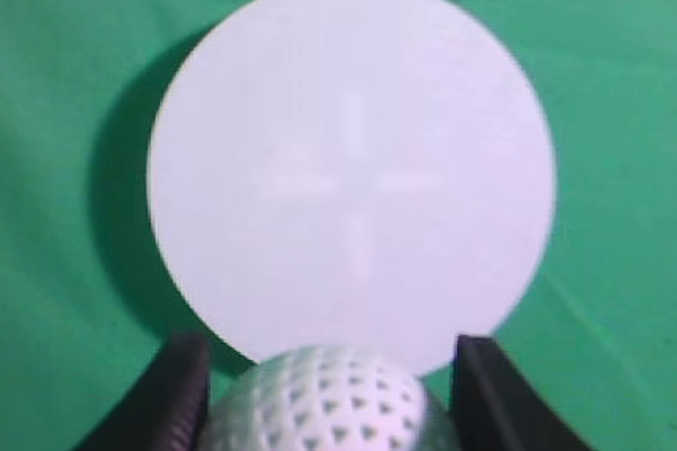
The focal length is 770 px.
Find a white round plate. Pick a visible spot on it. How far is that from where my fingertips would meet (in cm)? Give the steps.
Where the fingertips would meet: pixel (336, 399), depth ≈ 12.0 cm
White round plate: pixel (351, 162), depth ≈ 22.7 cm
Forward = object depth − fingertip depth = 22.7 − 12.0 = 10.7 cm
Right of the fingertips ≈ 0.6 cm
Down from the fingertips ≈ -4.1 cm
Straight-line distance = √(forward² + right² + down²) = √(10.7² + 0.6² + (-4.1)²) = 11.5 cm
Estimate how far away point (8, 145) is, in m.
0.237
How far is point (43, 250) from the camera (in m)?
0.236
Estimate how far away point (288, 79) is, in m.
0.226
